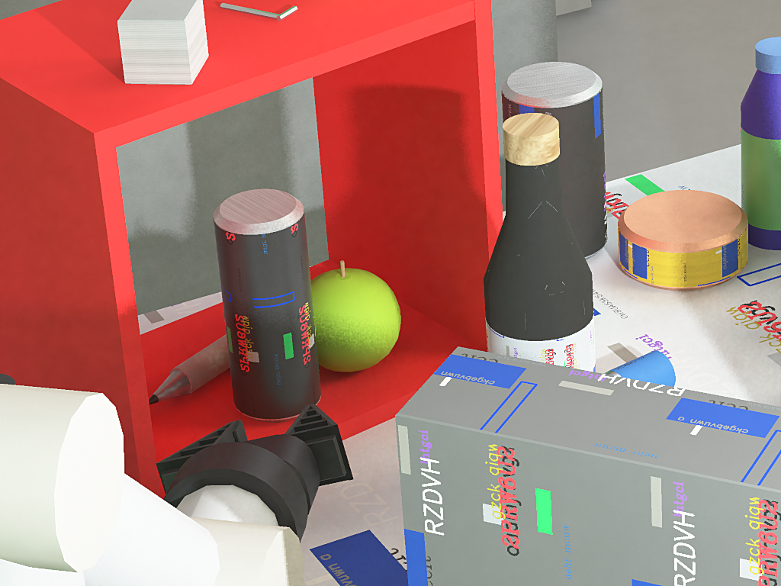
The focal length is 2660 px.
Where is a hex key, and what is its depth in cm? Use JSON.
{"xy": [259, 12], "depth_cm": 153.0}
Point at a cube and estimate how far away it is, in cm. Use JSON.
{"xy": [162, 41], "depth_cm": 144.2}
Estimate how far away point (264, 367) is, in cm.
156.9
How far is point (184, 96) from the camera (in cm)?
143.9
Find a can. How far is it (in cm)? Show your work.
Pixel: (682, 239)
Opposite edges: (618, 240), (747, 240)
Size in pixels = 747 − 618 = 129 px
Actual size ≈ 8.4 cm
Depth = focal length × actual size / size in pixels = 2660 × 8.4 / 129 = 173.2 cm
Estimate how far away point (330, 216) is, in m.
1.75
